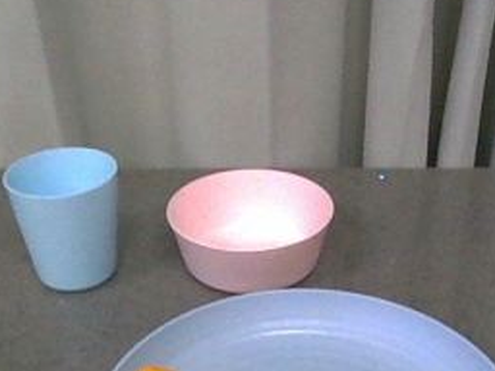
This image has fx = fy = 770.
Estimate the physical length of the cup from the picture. ~10.3 centimetres
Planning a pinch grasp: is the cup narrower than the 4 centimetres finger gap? nope
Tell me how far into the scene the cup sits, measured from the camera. ~51.0 centimetres
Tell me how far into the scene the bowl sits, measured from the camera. ~61.3 centimetres
